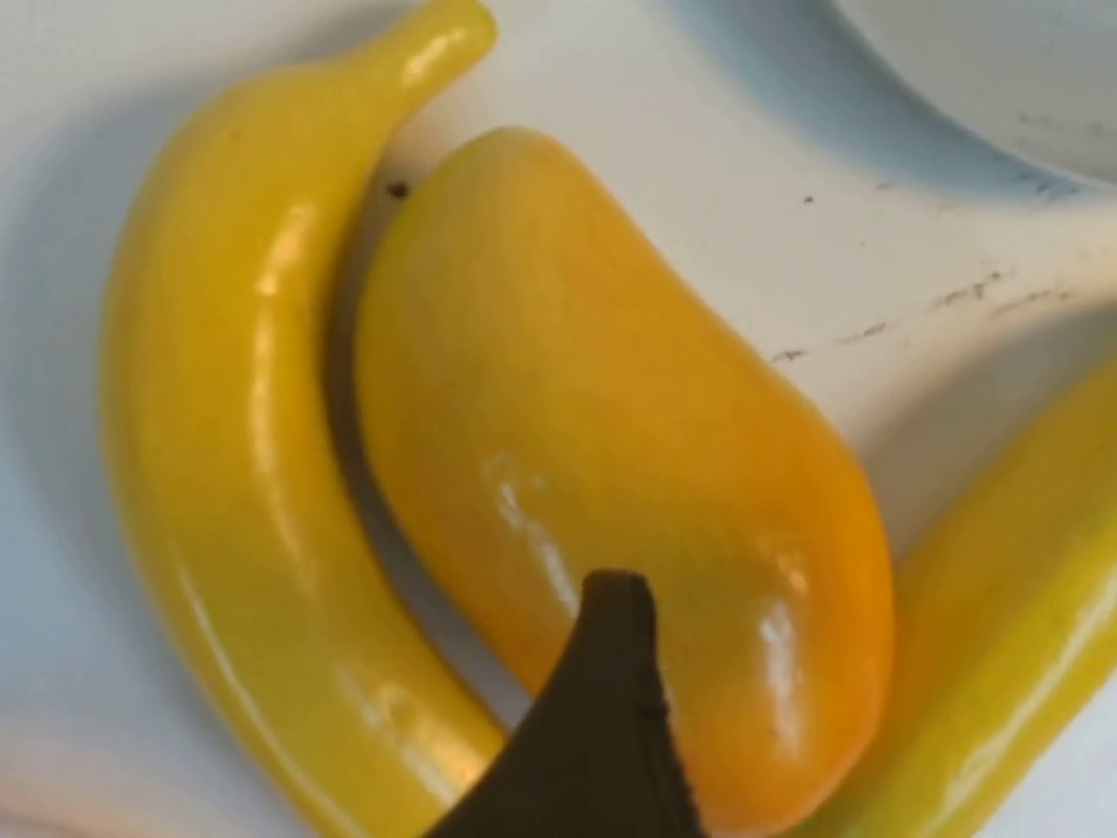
(1) How long is the yellow fruit at x=568, y=419, as best you can tell? Round it. Tell me briefly.
Solution: In real life, the yellow fruit at x=568, y=419 is about 11 cm long.
(2) What gripper opening do I need for the yellow fruit at x=568, y=419? Round it. Tell me briefly.
Solution: The breadth of the yellow fruit at x=568, y=419 is about 6 cm.
(3) depth of the yellow fruit at x=568, y=419
Round it. Tell me briefly.
Solution: Seen from the camera, the yellow fruit at x=568, y=419 lies at a depth of 15 cm.
